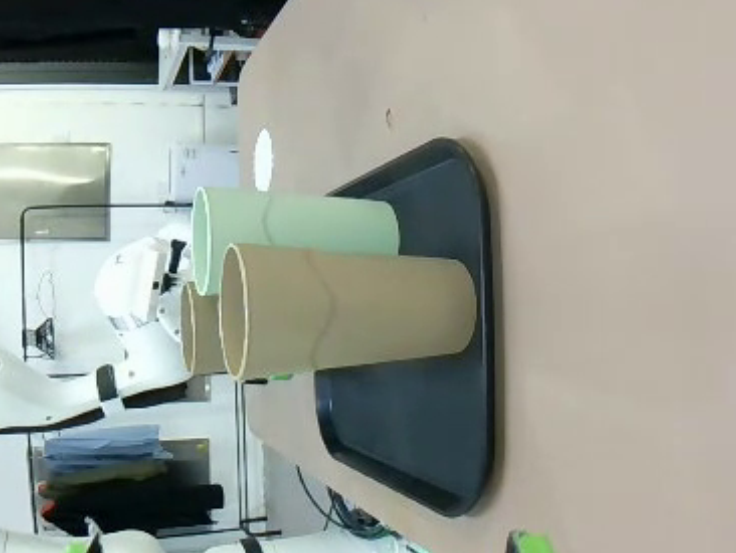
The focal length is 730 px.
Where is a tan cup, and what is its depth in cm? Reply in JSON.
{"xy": [302, 310], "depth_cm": 42.6}
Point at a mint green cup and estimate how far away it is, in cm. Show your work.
Pixel: (348, 226)
Edges: (194, 241), (399, 241)
Apparent size = 399 − 194 = 205 px
True size ≈ 16.7 cm
Distance from the camera = focal length × true size / apparent size = 730 × 16.7 / 205 = 59.5 cm
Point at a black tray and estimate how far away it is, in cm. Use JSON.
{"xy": [411, 423], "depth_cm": 56.5}
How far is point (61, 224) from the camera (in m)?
4.13
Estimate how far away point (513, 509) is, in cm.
43.8
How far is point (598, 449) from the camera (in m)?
0.36
